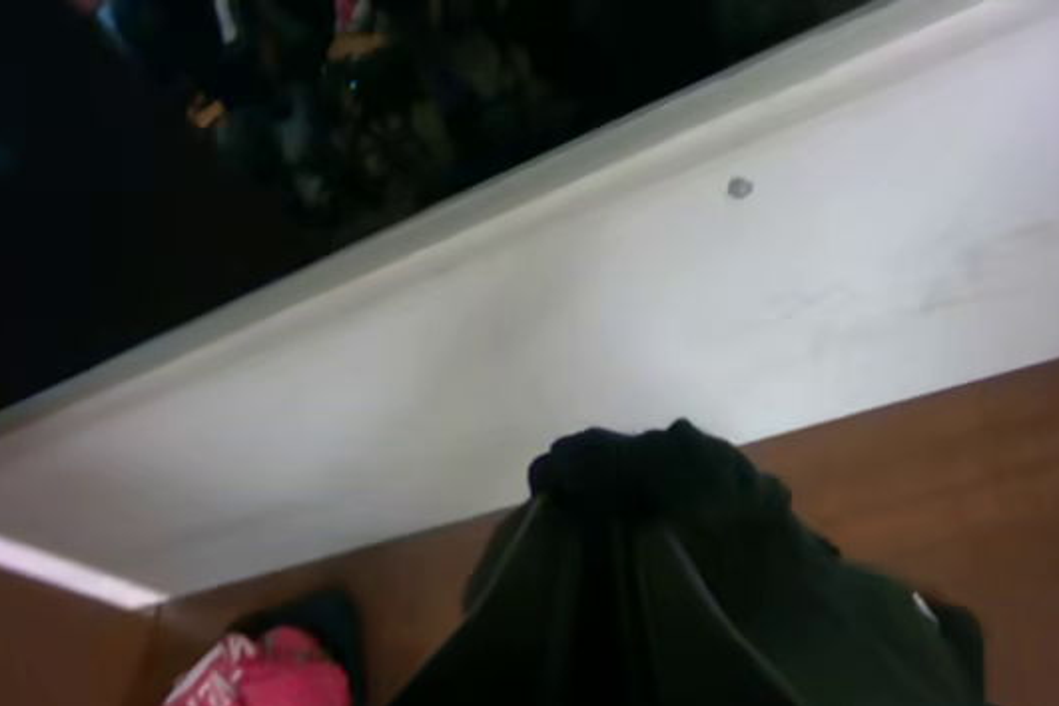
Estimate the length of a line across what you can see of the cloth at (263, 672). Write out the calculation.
Physical span: about 17.2 cm
Endpoints: (190, 672), (344, 672)
Span in pixels = 344 - 190 = 154 px
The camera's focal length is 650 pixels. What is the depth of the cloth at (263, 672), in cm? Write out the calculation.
Depth = focal length * physical span / span in pixels = 650 * 17.2 / 154 = 72.6 cm
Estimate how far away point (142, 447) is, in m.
0.710
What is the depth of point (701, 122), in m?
0.444
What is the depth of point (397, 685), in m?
0.744
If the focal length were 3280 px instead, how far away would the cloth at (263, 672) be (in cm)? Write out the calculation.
Depth = focal length * physical span / span in pixels = 3280 * 17.2 / 154 = 366.3 cm
